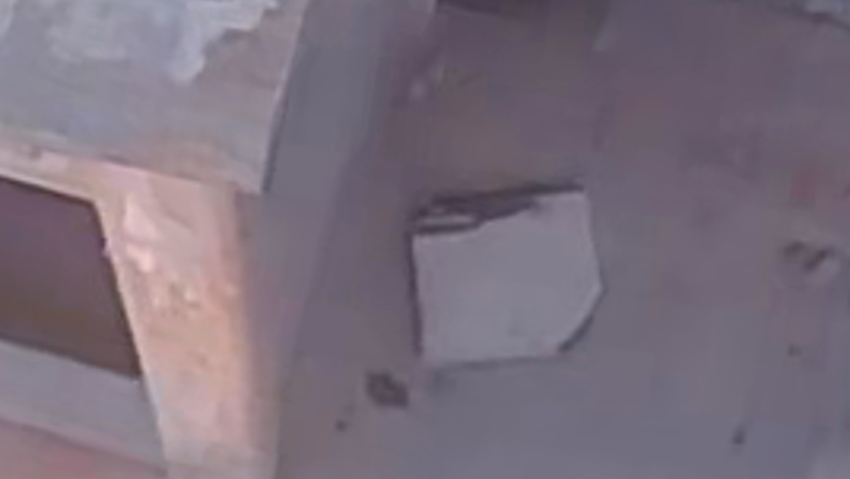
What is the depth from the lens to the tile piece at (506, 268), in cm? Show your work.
Opposite edges: (411, 278), (602, 278)
Actual size across the line of sight ≈ 9.5 cm
Apparent size = 602 - 411 = 191 px
Focal length ≈ 1920 px
Depth = focal length · actual size / apparent size = 1920 · 9.5 / 191 = 95.5 cm
